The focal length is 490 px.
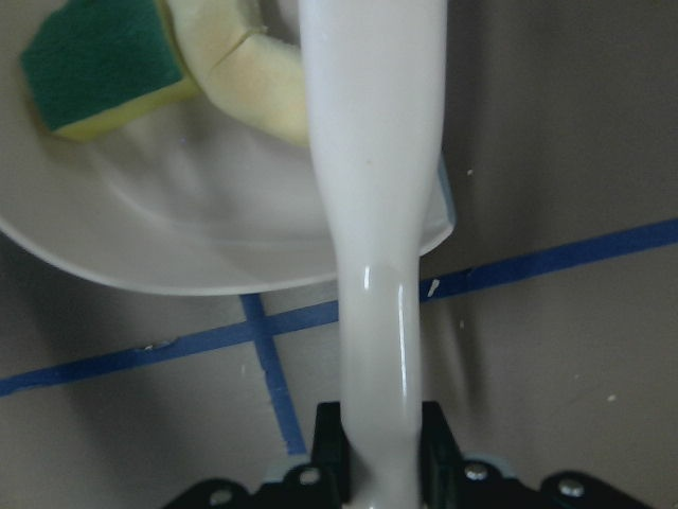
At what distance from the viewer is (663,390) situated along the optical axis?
20.4cm

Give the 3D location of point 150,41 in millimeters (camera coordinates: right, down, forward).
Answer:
(-69, -78, 179)

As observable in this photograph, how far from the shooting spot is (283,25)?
0.19 m

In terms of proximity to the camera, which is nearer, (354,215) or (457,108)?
(354,215)

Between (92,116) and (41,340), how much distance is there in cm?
12.6

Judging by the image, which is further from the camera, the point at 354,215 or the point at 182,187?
the point at 182,187

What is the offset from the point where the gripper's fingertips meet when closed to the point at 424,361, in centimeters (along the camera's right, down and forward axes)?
(2.5, -1.1, 5.8)

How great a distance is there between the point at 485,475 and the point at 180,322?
0.17 metres

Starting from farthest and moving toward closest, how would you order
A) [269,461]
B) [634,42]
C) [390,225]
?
1. [269,461]
2. [634,42]
3. [390,225]

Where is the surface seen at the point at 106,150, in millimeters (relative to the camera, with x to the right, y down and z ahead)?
(-102, -46, 215)

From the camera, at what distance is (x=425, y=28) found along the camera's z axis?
0.410 feet

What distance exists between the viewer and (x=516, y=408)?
0.706 feet

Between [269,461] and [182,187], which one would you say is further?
[269,461]

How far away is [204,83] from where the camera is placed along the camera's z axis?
0.18 m

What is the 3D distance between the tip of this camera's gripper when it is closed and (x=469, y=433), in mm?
79

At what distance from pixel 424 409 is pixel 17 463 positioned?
0.788 feet

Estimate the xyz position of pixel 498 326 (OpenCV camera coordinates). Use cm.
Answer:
(6.8, 3.0, 21.0)

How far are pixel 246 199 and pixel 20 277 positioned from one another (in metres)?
0.13

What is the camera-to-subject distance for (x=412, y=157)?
0.13m

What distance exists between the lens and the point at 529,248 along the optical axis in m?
0.20

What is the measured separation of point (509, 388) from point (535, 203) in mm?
81

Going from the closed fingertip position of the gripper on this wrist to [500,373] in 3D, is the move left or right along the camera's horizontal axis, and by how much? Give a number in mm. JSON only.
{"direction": "right", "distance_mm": 57}

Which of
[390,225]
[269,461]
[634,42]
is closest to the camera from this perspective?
[390,225]

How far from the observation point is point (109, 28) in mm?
180

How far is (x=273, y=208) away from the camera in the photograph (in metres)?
0.21

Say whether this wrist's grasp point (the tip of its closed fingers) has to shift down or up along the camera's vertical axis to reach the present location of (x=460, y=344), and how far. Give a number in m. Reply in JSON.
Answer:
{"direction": "up", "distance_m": 0.019}

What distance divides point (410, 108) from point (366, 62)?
16 mm
